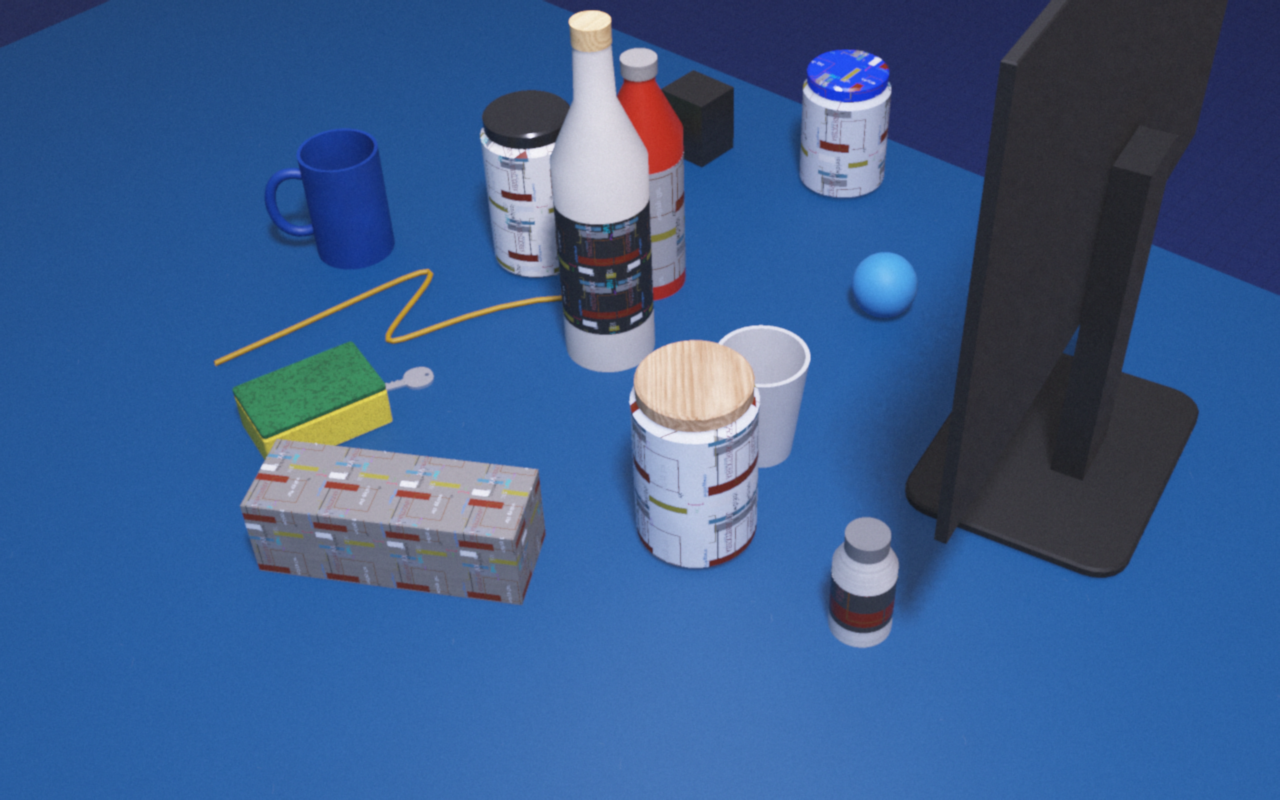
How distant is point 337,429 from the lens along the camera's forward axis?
1.180m

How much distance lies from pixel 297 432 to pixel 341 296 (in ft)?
0.699

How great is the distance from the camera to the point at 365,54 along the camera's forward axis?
1666mm

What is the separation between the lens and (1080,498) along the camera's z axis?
110.4 cm

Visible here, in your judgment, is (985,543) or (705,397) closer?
(705,397)

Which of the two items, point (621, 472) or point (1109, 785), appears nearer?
point (1109, 785)

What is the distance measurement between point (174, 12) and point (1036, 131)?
4.251 ft

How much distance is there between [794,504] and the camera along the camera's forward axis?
3.687 ft

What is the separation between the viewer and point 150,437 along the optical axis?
120.6 cm

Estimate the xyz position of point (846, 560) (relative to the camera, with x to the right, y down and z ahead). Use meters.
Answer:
(0.136, 0.106, 0.982)

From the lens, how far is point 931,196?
55.90 inches

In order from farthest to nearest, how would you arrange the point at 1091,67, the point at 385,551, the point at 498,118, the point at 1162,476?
the point at 498,118
the point at 1162,476
the point at 385,551
the point at 1091,67

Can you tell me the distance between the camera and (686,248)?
1.372m

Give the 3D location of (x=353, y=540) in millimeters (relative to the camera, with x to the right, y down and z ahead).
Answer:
(-201, 99, 1048)

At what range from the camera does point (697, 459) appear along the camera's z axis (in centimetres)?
100.0

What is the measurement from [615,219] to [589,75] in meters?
0.115

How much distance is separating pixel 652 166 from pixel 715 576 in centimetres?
35.5
